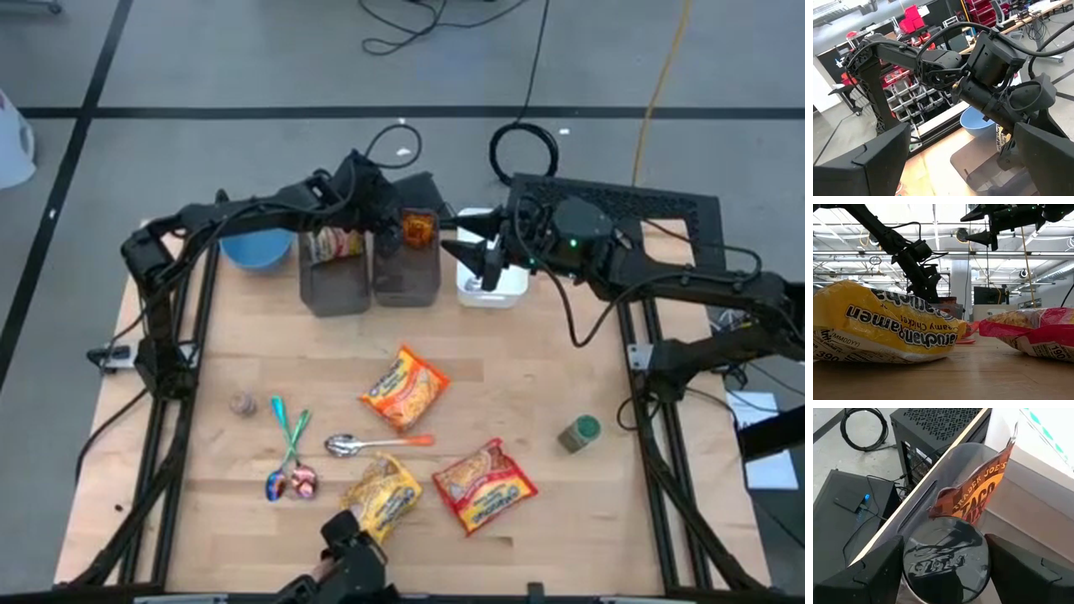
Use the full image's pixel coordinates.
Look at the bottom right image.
how far do I still have to push forward to be even with the orange taco-seasoning packet at <974, 495>
Use mm.
Answer:
Around 29 mm
Teleop check: in the wrist view, should I jog up or down to line up with the orange taco-seasoning packet at <974, 495>, and how far in mm?
Answer:
18 mm up
State whether the orange taco-seasoning packet at <974, 495> appears left or right of the gripper.
Answer:
Right
